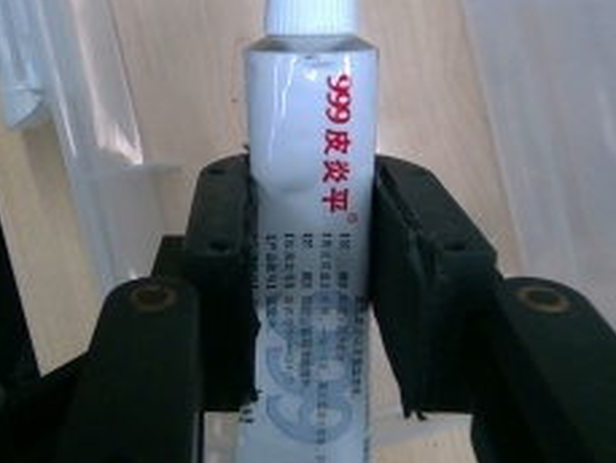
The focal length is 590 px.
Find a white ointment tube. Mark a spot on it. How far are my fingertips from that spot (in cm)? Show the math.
Where the fingertips would meet: pixel (305, 211), depth ≈ 11.2 cm
White ointment tube: pixel (310, 65), depth ≈ 9.0 cm
Ahead = object depth − fingertip depth = 9.0 − 11.2 = -2.2 cm
Right of the fingertips ≈ -0.1 cm
Down from the fingertips ≈ -2.4 cm
Straight-line distance = √(ahead² + right² + down²) = √((-2.2)² + (-0.1)² + (-2.4)²) = 3.3 cm
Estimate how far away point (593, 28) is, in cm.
27.7
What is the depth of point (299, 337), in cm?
9.6
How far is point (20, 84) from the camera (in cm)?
18.5
